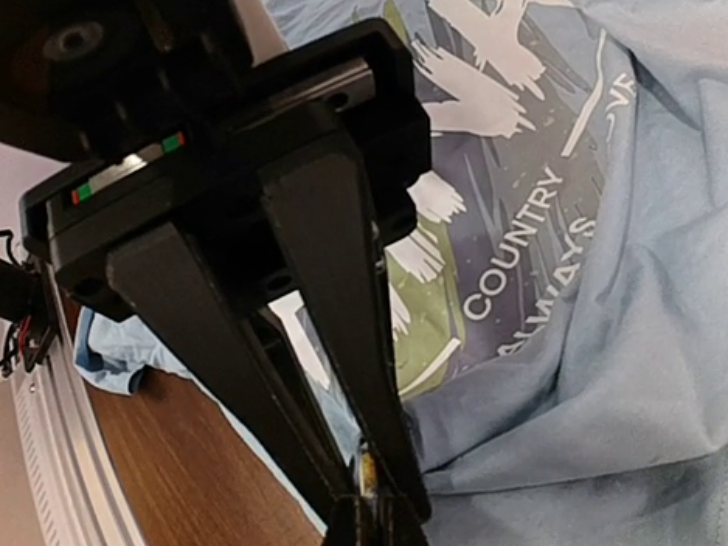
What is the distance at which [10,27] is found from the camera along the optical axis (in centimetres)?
3.8

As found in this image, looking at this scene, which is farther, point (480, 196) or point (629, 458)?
point (480, 196)

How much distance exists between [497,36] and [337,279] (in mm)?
220

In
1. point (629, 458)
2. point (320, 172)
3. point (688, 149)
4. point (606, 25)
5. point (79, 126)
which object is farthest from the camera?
point (606, 25)

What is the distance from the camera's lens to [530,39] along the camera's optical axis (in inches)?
9.67

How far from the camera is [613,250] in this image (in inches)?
6.55

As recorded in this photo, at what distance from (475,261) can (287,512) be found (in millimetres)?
147

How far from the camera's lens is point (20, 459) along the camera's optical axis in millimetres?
426

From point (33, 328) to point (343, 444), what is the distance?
430 mm

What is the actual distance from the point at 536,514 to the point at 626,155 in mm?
131

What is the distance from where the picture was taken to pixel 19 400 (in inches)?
18.59

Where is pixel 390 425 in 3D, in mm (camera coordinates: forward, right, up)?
(99, 5, -29)

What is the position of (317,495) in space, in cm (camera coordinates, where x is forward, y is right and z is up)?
(9.9, -0.9, -4.5)

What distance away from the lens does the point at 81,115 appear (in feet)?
0.20

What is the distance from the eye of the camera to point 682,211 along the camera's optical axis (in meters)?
0.17

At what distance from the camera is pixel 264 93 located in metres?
0.11

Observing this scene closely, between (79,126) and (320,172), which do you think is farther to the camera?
(320,172)

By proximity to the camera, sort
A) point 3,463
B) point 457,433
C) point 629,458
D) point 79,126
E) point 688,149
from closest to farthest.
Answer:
point 79,126
point 629,458
point 457,433
point 688,149
point 3,463

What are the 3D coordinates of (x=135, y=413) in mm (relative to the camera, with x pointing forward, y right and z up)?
(335, -158, -99)

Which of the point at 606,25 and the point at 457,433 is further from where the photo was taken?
the point at 606,25

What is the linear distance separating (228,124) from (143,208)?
2.5 centimetres

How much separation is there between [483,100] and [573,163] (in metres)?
0.07

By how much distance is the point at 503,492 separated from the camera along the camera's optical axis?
154 millimetres
